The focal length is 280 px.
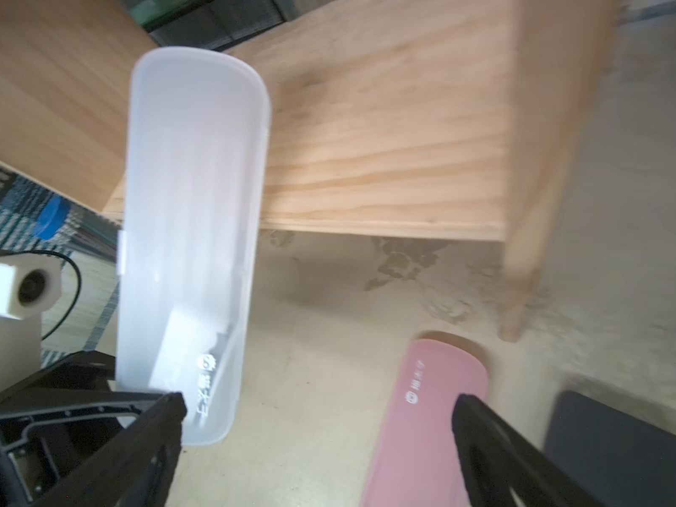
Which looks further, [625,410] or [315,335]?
[315,335]

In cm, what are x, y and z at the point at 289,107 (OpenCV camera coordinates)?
(-3.9, -10.5, 21.7)

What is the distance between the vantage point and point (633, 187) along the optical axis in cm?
29.2

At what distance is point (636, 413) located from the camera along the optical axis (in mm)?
234

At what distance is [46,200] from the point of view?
529 millimetres

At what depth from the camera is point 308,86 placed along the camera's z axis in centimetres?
21.6

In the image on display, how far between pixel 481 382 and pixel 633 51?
38.8cm

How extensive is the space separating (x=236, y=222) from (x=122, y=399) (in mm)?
117

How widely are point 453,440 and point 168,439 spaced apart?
266mm

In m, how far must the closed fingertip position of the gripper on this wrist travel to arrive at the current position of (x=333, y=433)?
0.258

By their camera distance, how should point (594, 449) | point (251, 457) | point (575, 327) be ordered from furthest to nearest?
1. point (251, 457)
2. point (575, 327)
3. point (594, 449)

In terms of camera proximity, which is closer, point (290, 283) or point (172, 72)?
point (172, 72)

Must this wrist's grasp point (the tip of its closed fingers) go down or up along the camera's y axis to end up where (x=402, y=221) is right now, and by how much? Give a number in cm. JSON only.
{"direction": "up", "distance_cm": 6.4}

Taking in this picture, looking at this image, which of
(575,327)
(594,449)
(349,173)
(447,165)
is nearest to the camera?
(447,165)

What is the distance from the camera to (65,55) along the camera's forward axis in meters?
0.256

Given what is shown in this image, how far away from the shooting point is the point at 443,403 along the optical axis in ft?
0.930

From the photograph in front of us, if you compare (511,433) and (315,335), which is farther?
(315,335)

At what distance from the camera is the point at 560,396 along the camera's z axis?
9.32 inches

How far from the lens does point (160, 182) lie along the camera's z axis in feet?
0.489

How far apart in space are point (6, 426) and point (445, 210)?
0.243 m

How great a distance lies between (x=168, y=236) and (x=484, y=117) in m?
0.179

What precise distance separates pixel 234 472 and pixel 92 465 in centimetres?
35.6

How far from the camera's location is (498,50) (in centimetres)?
15.1

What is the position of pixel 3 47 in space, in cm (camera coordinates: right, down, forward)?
(-28.8, -16.5, 22.1)

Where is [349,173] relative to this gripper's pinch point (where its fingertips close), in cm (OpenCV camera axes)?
(1.2, -9.2, 6.6)

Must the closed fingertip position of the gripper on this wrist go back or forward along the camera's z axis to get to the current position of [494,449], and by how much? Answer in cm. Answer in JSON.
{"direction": "back", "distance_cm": 1.7}

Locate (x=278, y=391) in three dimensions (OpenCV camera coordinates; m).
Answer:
(-0.078, 0.165, 0.361)
